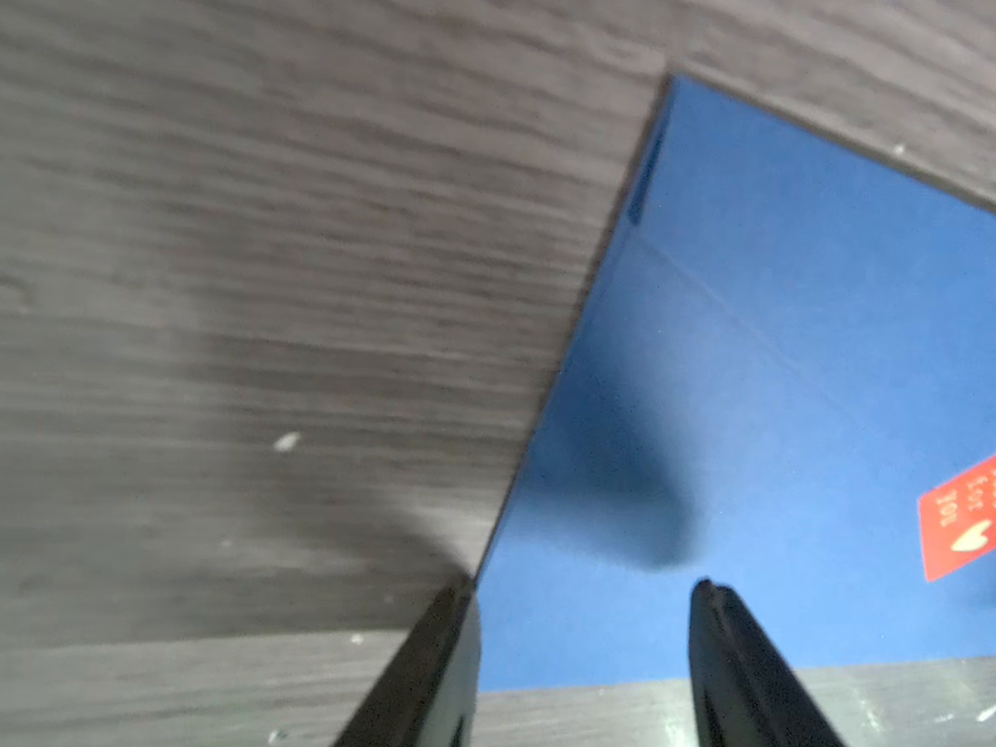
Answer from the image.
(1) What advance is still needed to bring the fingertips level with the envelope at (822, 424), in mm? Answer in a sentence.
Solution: Only counting the approach direction, the envelope at (822, 424) is forward of the fingertip plane by 14 millimeters.
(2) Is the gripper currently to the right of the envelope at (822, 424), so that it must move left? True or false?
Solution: False.
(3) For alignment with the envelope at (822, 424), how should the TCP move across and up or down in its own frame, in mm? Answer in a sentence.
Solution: The alignment correction needed for the envelope at (822, 424) in gripper coordinates is 42 millimeters to the right and 29 millimeters up.
